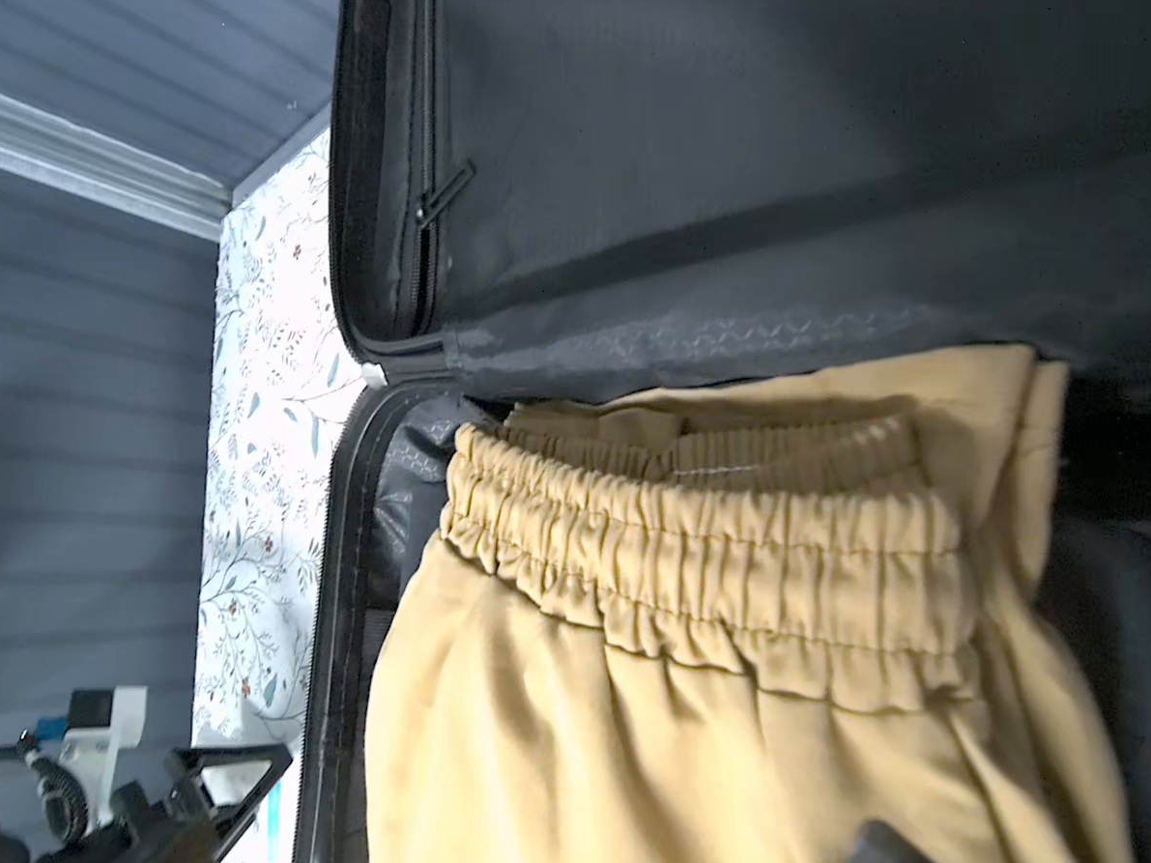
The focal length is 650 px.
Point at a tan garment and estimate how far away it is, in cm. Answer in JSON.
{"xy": [717, 648], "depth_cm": 15.5}
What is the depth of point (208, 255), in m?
0.76
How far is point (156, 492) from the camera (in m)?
0.71
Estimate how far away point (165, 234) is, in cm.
72.9
